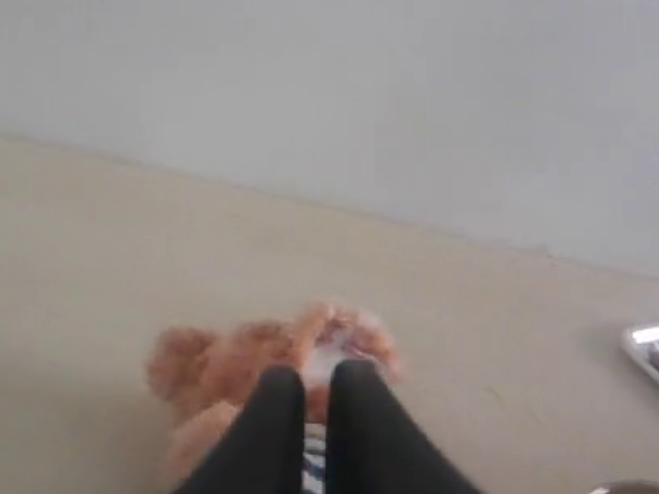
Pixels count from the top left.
> how far away is the spot at column 618, row 205 from the camera in this shot
(Unit: inches)
31.1 inches.
> How much distance separates the camera from the spot at column 273, row 311, in inches?
23.9 inches.
> Less than 52 inches from the camera: is that where the spot at column 286, row 69 is?
Yep.
> Distance of the spot at column 414, row 149 from the lens, in inches?
29.2 inches.
> what is distance of the spot at column 215, row 234 to the camera
(Unit: inches)
26.6 inches.
> How much distance separates the camera from the spot at column 628, row 447, in inches?
23.2 inches.
> Let me know the depth of the spot at column 636, row 447. (Unit: inches)
23.4 inches.
